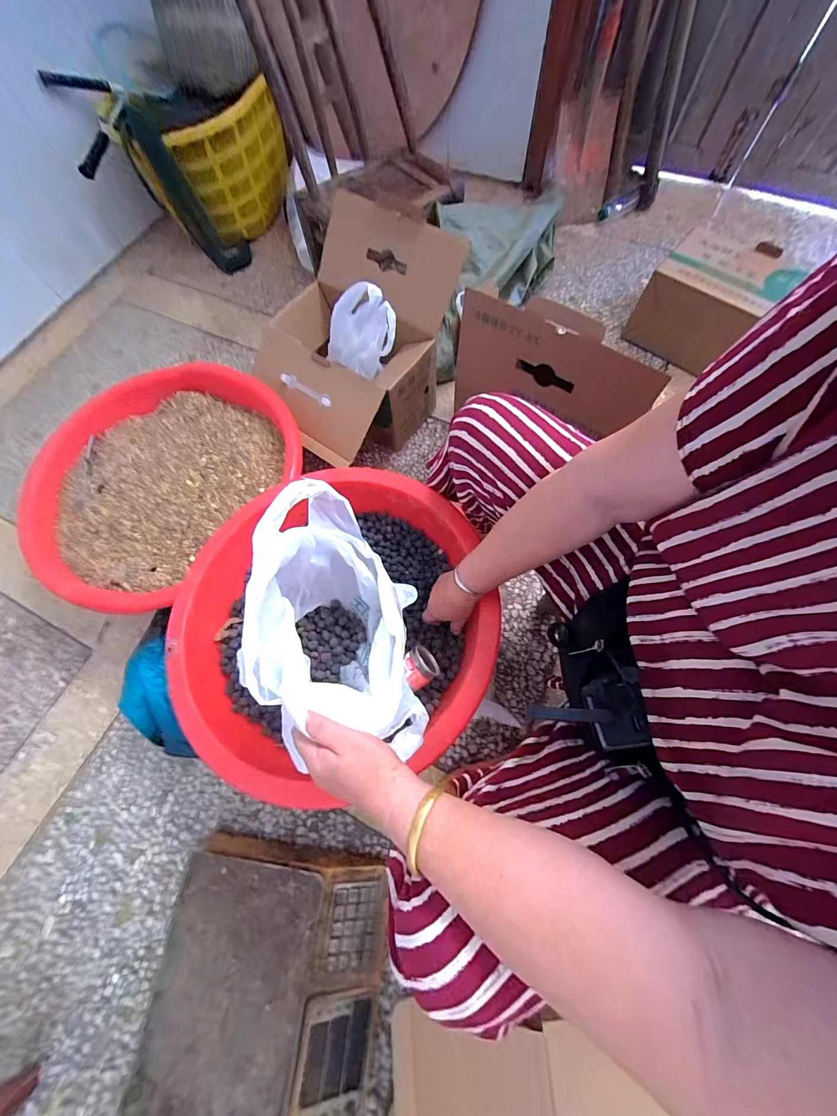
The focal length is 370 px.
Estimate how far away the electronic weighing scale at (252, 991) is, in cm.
59.5
